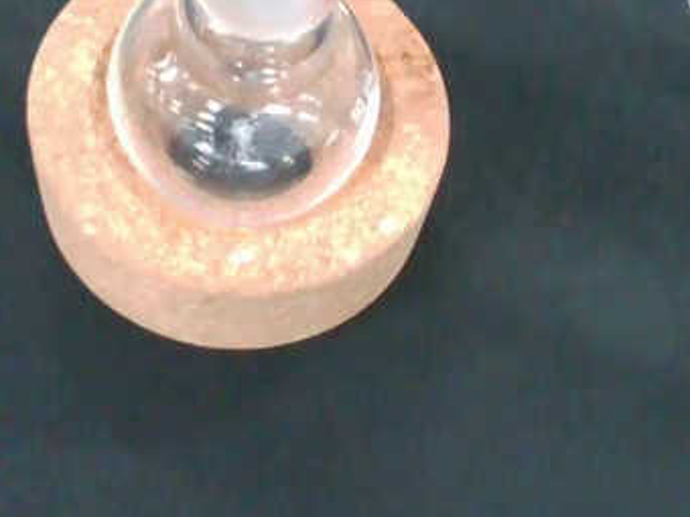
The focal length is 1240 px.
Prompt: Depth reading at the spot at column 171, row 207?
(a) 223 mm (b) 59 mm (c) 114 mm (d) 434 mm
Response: a

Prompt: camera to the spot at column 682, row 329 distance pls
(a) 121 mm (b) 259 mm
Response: b

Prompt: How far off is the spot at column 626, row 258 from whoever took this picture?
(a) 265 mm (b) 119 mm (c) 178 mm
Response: a

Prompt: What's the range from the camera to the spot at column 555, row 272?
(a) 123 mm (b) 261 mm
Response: b

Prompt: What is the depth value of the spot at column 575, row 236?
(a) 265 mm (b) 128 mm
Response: a

